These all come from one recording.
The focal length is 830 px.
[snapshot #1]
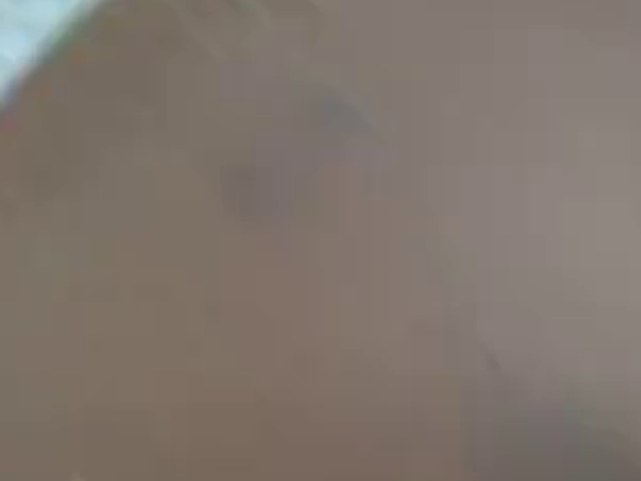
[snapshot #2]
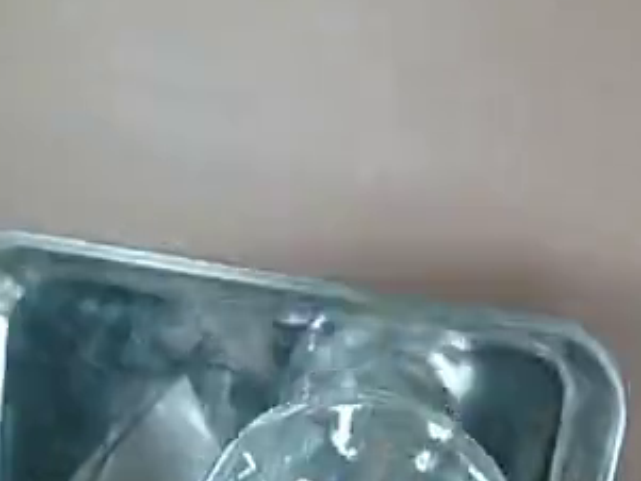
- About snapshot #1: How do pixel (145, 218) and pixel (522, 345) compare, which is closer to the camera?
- pixel (522, 345)
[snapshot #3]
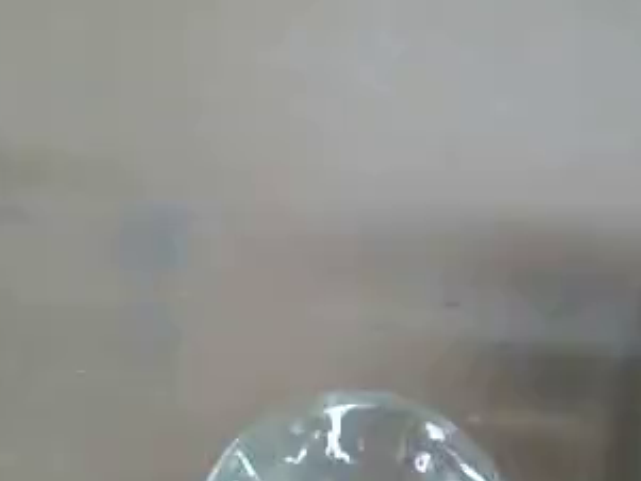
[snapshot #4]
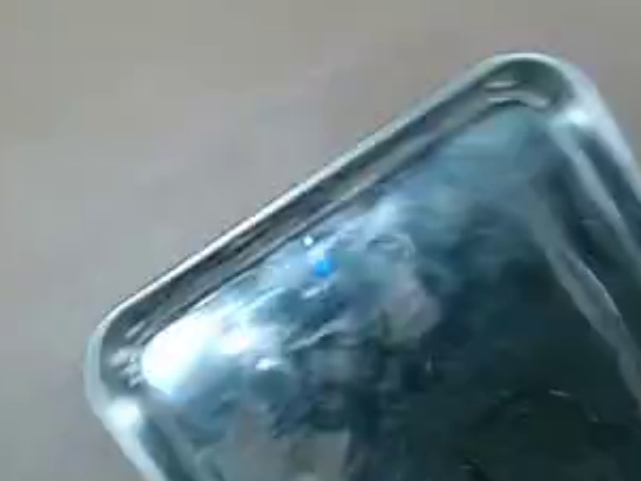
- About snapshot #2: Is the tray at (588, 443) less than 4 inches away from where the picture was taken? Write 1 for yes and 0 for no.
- 0
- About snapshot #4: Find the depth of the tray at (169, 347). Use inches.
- about 12.2 inches
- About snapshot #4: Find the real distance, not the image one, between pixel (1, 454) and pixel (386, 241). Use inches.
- about 6.5 inches
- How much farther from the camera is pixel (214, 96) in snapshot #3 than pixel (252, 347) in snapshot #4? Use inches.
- 4.0 inches
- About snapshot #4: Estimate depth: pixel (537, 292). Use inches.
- about 12.1 inches
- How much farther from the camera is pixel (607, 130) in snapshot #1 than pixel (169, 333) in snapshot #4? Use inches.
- 2.7 inches
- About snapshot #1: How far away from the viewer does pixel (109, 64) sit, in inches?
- about 19.9 inches
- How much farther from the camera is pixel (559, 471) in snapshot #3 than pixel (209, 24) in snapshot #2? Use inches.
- 5.0 inches
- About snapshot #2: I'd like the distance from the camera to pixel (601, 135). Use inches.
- about 9.6 inches
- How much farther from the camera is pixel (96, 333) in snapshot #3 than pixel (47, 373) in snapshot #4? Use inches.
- 5.1 inches
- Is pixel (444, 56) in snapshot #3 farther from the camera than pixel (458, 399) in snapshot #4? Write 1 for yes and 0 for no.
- 1
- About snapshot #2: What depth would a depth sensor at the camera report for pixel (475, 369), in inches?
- about 9.8 inches
